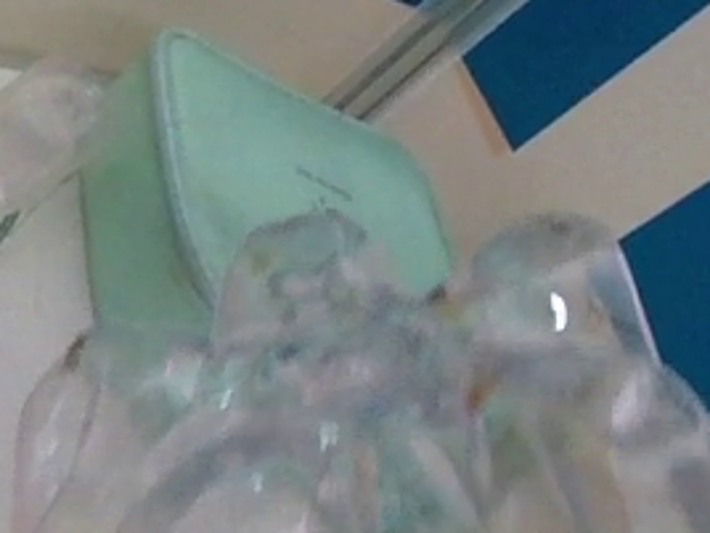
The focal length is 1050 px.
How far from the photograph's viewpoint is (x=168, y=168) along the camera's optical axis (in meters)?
0.591

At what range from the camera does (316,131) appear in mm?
720

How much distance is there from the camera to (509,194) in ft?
2.827

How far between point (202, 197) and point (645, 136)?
14.68 inches

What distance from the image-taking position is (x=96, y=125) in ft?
2.121

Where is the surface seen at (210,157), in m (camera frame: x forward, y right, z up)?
(0.616, -0.085, 0.063)

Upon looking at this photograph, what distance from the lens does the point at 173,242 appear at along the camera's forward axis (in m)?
0.569

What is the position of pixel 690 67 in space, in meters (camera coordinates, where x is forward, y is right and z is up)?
(0.780, 0.245, 0.145)

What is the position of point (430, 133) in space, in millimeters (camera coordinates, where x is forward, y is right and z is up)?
(910, 64, 113)

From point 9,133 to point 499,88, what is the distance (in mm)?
445

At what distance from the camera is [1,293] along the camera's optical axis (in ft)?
1.849

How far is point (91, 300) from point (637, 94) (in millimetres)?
442

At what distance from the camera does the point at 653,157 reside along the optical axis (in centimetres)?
79.2

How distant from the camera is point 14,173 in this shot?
545mm

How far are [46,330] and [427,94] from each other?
0.452 metres

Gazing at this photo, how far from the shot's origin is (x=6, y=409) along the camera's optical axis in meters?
0.523
